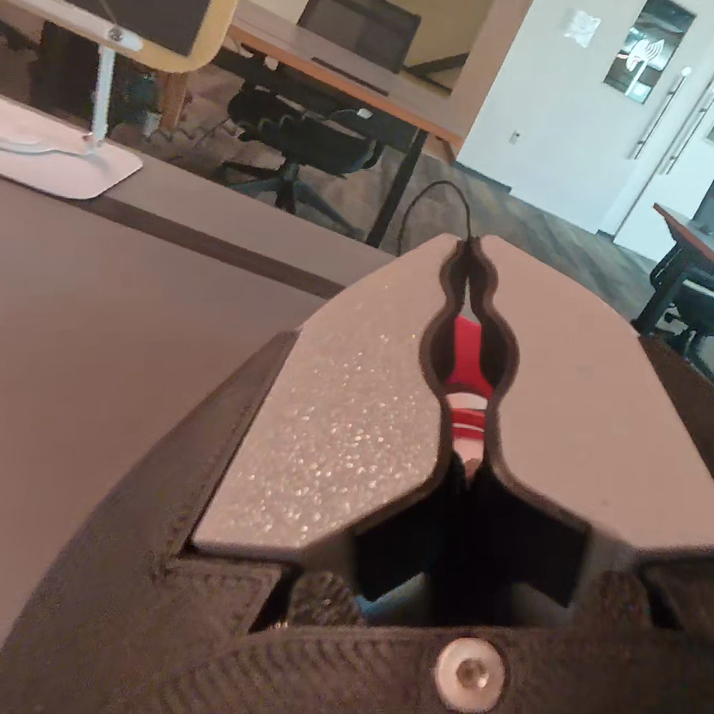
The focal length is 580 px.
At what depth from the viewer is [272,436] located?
8.3cm

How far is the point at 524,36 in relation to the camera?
410.1 centimetres

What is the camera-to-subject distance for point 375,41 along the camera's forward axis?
230.1cm

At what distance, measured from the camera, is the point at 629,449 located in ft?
0.236

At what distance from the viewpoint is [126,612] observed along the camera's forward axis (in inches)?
2.66

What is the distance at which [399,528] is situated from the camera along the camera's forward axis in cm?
7.2

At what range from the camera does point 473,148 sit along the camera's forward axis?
15.227ft
